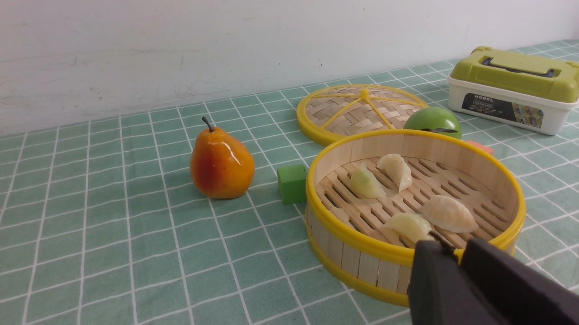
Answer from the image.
- Can you tell how far the spot at pixel column 218, row 299 is from the camera? Answer in centimetres.
- 38.3 centimeters.
- Straight-line distance, the spot at pixel column 335, row 210 to the spot at pixel column 320, row 259? Answer in centimetres.
- 5.7 centimeters.
- The spot at pixel column 333, row 239 or the spot at pixel column 328, row 161: which one is farther away from the camera?
- The spot at pixel column 328, row 161.
- Which of these two is further from the camera: the spot at pixel column 264, row 186, the spot at pixel column 240, row 271?
- The spot at pixel column 264, row 186.
- Is the spot at pixel column 335, row 210 at less than 80 centimeters from the camera?
- Yep.
- i need the depth for the spot at pixel column 320, row 259
Answer in centimetres.
- 41.4 centimeters.
- How far apart are the spot at pixel column 218, row 299 and the spot at pixel column 240, row 271 in real space, point to point? Answer in centimetres.
- 3.7 centimeters.
